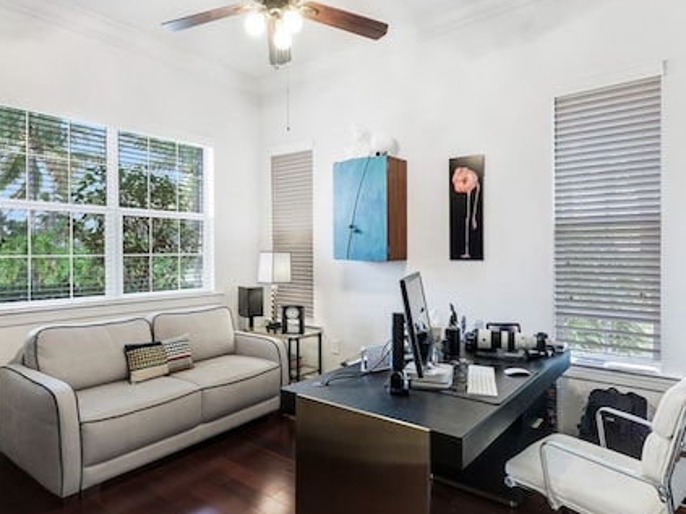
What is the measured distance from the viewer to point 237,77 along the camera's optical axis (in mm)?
4571

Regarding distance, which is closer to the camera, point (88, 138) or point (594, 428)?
point (594, 428)

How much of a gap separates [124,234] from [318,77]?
2.25m

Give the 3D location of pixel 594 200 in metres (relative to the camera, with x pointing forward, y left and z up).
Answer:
(2.98, -1.59, 0.36)

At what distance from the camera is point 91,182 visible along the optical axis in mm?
3574

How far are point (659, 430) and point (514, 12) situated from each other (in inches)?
112

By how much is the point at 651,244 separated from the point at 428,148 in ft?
5.40

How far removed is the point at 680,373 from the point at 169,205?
13.0 ft

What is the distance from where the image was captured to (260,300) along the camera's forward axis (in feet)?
14.2

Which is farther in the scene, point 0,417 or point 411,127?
point 411,127

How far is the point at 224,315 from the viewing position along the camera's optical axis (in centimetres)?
400

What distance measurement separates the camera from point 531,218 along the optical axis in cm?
318

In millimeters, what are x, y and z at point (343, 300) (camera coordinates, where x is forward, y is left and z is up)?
(4205, 3, -401)

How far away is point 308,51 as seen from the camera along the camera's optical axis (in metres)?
4.15

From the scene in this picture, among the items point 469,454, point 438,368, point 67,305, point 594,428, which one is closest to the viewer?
point 469,454

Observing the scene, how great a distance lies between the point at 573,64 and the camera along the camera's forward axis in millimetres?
3025

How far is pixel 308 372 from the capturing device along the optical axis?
4.37 m

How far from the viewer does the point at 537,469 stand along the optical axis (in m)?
1.86

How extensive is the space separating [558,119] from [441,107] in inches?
34.1

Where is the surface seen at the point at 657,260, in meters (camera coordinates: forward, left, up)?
(2.78, -1.86, -0.02)

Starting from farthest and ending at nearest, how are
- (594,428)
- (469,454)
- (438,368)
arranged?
(594,428) → (438,368) → (469,454)

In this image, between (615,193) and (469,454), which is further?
(615,193)

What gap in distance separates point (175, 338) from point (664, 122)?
11.6 feet
